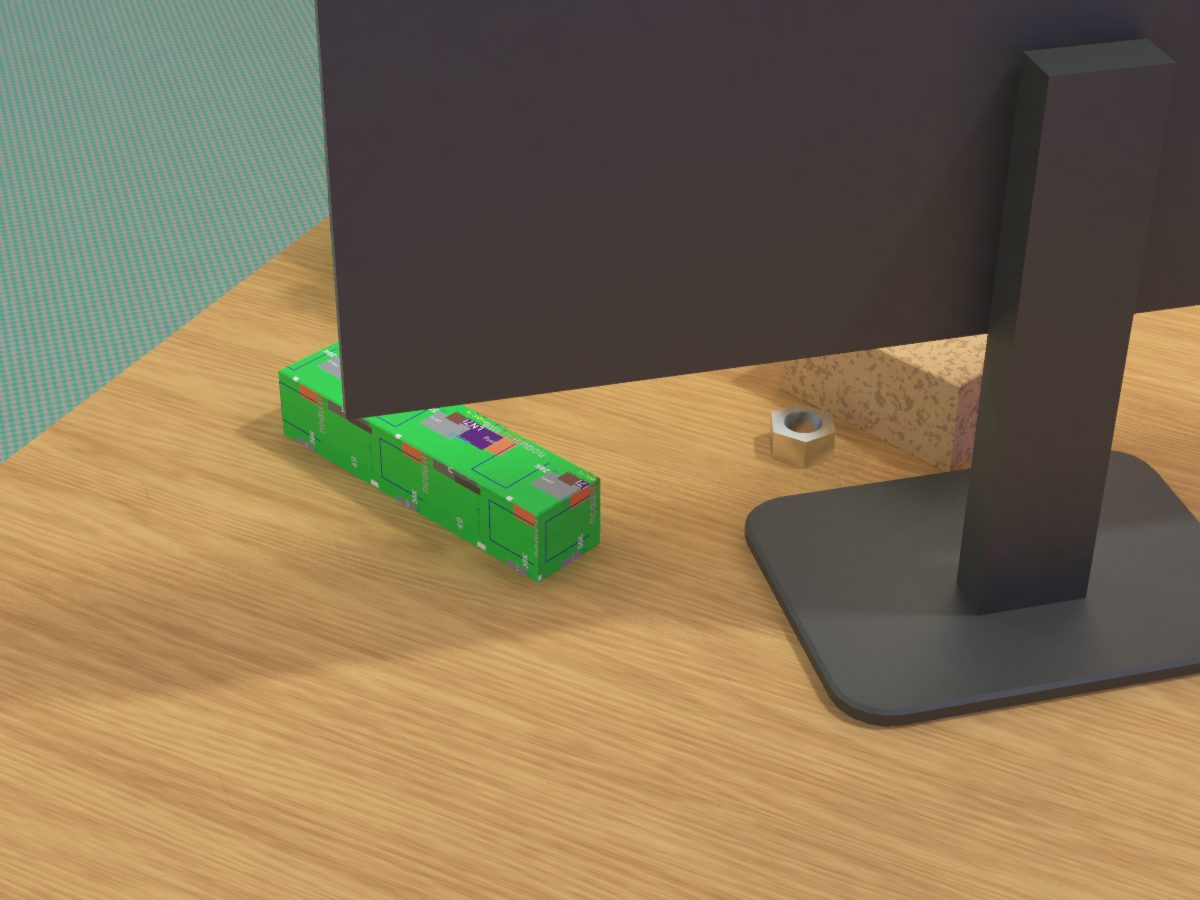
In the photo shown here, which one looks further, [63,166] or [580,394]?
[63,166]

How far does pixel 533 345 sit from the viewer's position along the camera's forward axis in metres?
0.882

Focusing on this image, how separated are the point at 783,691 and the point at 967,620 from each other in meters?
0.096

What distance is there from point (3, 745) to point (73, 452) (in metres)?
0.228

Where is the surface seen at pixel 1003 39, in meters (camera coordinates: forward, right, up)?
(0.860, 0.162, 0.165)

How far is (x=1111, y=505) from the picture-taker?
1069 millimetres

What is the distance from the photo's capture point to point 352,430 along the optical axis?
1.086 metres

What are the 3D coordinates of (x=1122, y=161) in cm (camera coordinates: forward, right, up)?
(87.5, 21.3, 11.8)

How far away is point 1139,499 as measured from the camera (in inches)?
42.25

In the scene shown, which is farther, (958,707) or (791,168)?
(958,707)

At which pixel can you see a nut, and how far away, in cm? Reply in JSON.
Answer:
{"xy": [802, 435], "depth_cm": 110.6}

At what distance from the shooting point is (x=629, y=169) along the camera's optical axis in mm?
849

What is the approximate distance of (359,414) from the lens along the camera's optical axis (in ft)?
2.883

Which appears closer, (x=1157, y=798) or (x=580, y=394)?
(x=1157, y=798)

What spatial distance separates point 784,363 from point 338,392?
0.244 meters

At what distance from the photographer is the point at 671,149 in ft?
2.784

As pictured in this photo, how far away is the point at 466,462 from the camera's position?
1042mm

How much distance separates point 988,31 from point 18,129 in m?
2.795
